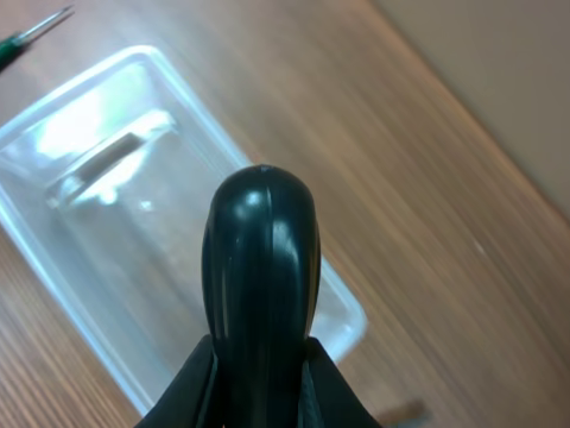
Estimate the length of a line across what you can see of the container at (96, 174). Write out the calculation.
True size ~ 24.3 cm
Opposite edges: (49, 288), (237, 147)
Size in the image = sqrt((237 - 49)**2 + (288 - 147)**2) = 235 px
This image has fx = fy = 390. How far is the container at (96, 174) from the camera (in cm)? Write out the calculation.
Distance from the camera = focal length * true size / size in the image = 390 * 24.3 / 235 = 40.3 cm
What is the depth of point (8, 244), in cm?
39.3
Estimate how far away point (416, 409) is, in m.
0.397
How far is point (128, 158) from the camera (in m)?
0.417
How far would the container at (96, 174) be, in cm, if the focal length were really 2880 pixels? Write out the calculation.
Distance from the camera = focal length * true size / size in the image = 2880 * 24.3 / 235 = 297.8 cm
